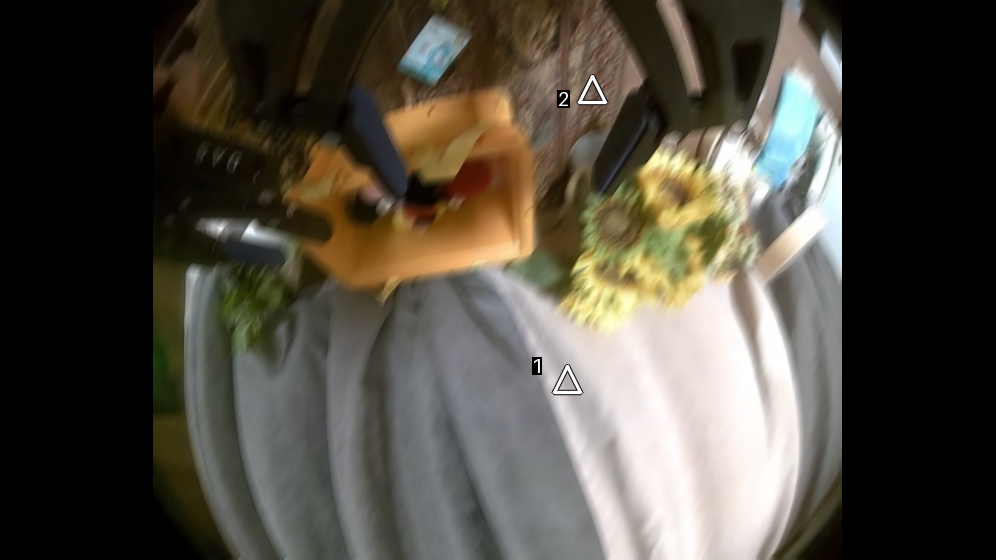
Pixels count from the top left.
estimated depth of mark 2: 292 millimeters.
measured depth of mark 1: 353 millimeters.
